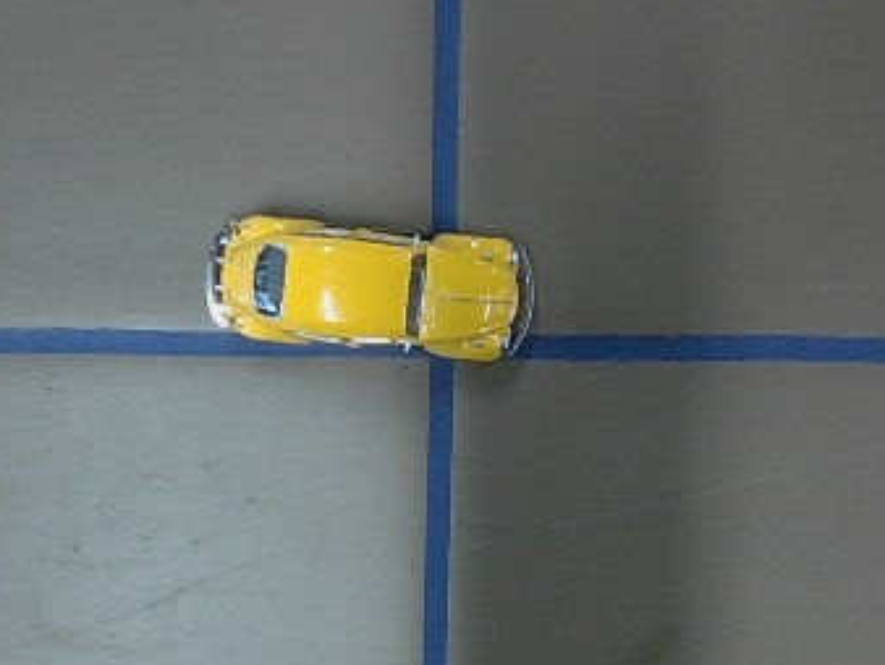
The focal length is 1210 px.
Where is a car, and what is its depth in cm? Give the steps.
Position in the image: (291, 278)
Edge pixels: (364, 345), (375, 231)
Size in the image = sqrt((375 - 364)^2 + (345 - 231)^2) = 115 px
Real size: about 4.3 cm
Distance = focal length * real size / size in the image = 1210 * 4.3 / 115 = 45.2 cm
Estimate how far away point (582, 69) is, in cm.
46.8
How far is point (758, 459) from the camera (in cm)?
49.8
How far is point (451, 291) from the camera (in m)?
0.454
